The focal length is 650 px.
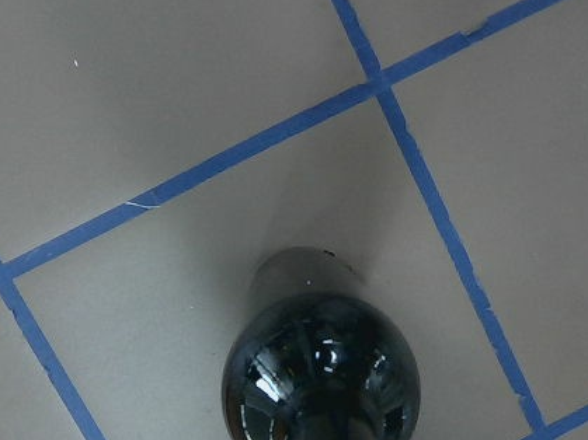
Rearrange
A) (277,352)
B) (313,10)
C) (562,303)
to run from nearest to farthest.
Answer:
(277,352)
(313,10)
(562,303)

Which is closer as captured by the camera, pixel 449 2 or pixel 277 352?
pixel 277 352

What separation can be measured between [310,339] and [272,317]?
20 millimetres

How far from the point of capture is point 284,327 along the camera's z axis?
0.211m

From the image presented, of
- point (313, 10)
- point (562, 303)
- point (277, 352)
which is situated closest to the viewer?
point (277, 352)

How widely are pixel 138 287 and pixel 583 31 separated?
29.3cm

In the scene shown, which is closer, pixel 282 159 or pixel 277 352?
pixel 277 352

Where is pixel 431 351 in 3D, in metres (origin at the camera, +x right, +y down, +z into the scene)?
(0.083, 0.079, 0.385)

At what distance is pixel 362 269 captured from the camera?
1.240 feet

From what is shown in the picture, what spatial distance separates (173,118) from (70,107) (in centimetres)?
5.5

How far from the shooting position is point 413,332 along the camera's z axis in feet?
1.258

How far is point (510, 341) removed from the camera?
1.266 feet

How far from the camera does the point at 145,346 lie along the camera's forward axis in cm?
37.9

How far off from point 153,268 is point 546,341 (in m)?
0.238

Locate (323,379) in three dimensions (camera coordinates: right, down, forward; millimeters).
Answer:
(9, 48, 195)

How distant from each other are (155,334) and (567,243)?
9.81 inches

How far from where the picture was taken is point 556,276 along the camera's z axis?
1.255 feet

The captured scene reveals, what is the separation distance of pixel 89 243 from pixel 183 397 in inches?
4.14

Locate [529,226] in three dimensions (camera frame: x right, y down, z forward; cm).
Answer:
(13.9, 0.4, 37.8)

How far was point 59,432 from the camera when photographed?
0.384m

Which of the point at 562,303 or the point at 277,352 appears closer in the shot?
the point at 277,352

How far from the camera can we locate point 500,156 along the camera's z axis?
0.373 metres

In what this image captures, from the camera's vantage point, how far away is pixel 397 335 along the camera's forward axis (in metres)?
0.219
